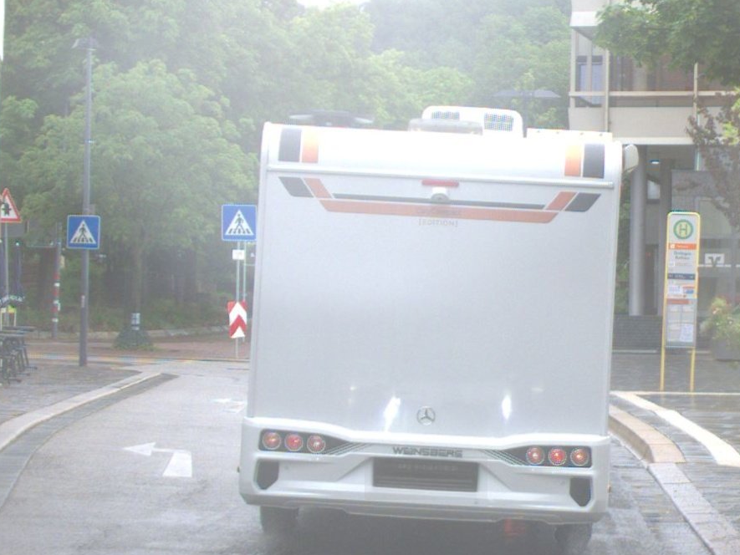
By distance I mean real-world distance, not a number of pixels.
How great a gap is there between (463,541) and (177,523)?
6.37 feet

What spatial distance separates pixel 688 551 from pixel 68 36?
57262 millimetres

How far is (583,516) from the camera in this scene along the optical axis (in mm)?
16990

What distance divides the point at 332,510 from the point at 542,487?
4.13 feet

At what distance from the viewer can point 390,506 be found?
55.8 ft

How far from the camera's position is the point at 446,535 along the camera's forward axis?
669 inches

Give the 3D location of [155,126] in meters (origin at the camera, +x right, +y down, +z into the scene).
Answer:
(-4.60, -3.22, 62.25)

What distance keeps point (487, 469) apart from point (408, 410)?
1.92 ft

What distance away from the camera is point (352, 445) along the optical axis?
17.0 m

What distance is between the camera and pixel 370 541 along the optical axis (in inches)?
736

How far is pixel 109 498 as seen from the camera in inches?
859

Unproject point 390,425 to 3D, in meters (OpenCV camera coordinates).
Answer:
(0.12, 0.88, 17.09)

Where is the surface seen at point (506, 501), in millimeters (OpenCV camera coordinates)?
(808, 1323, 16989)

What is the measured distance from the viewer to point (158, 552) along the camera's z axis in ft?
56.9

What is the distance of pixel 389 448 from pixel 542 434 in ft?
3.02

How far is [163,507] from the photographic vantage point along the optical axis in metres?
21.0

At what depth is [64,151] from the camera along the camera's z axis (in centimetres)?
6429
